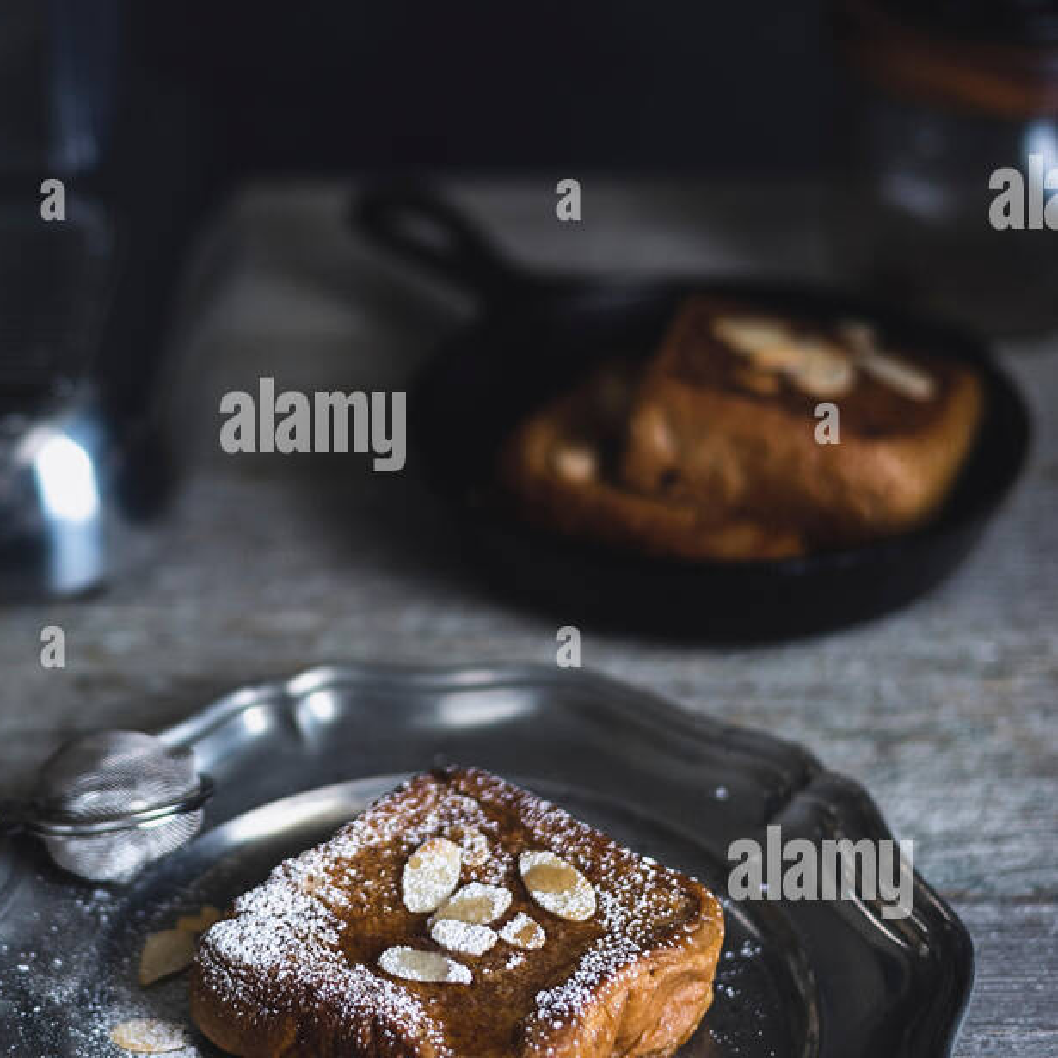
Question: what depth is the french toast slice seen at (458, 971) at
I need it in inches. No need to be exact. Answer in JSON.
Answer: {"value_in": 33}

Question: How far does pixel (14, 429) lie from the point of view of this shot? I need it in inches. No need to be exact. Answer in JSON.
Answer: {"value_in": 40}

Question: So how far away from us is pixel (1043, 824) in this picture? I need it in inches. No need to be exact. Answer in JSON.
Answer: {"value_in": 37}

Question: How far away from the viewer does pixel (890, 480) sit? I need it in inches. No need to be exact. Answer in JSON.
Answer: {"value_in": 40}

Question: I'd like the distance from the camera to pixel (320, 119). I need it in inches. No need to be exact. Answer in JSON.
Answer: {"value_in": 54}

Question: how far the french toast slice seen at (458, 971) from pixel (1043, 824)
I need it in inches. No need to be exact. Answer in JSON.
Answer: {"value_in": 8}

